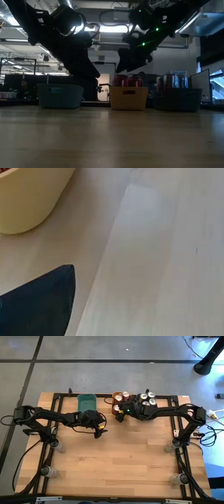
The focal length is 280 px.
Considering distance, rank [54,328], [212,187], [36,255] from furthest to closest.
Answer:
[212,187] > [36,255] > [54,328]

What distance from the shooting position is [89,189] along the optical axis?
0.246 meters

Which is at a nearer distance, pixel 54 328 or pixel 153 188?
pixel 54 328

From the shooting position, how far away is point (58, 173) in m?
0.210

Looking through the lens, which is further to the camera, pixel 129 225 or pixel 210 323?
pixel 129 225

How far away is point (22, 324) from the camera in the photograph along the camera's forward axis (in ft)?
0.238

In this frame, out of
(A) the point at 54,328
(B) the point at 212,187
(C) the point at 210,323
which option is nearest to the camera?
(A) the point at 54,328

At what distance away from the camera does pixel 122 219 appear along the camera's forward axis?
0.757 ft

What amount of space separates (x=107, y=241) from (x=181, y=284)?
0.065 metres

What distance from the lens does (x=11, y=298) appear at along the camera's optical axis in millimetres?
80

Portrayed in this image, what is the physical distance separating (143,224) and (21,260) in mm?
98

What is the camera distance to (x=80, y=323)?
19.4cm

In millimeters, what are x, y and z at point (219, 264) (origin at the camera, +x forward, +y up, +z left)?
(210, -10, -82)

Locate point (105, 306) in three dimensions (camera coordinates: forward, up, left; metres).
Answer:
(0.198, -0.037, 0.004)

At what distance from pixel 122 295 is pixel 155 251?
4.3cm

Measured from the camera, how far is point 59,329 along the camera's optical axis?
0.096 m

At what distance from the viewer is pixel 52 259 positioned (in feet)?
0.707

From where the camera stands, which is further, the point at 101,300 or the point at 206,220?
the point at 206,220

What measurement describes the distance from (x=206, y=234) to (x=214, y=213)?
0.077ft

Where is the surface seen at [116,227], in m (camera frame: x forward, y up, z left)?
(0.228, 0.020, -0.004)

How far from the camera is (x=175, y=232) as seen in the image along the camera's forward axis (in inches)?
8.83

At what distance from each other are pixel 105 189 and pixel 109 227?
0.039m

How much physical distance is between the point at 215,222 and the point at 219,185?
4.2 cm
